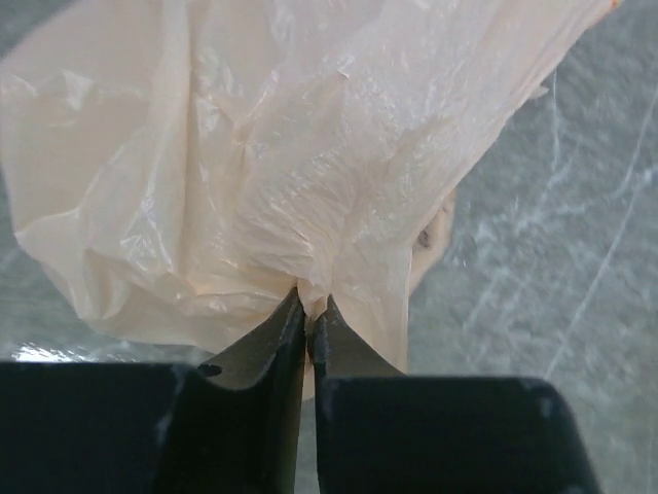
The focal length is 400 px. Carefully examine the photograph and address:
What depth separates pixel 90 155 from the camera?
16.1 cm

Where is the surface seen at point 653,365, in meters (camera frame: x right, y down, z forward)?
(0.359, 0.128, 0.438)

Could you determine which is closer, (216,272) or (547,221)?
(216,272)

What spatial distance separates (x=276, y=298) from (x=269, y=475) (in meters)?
0.06

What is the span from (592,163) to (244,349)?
1.566ft

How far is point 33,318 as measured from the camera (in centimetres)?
25.8

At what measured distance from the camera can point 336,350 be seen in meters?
0.09

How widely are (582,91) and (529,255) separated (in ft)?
0.67

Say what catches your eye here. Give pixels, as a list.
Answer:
- bag [309,154]

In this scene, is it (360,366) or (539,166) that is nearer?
(360,366)

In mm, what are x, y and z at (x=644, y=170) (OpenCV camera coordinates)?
(368, -92, 462)

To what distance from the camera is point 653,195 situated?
1.520ft

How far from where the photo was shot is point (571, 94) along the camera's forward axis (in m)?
0.43

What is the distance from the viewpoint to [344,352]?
3.49 inches

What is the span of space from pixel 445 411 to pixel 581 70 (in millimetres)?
537

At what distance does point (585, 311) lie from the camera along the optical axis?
1.352 ft

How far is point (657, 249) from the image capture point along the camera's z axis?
1.499 feet

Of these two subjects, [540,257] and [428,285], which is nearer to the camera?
[428,285]
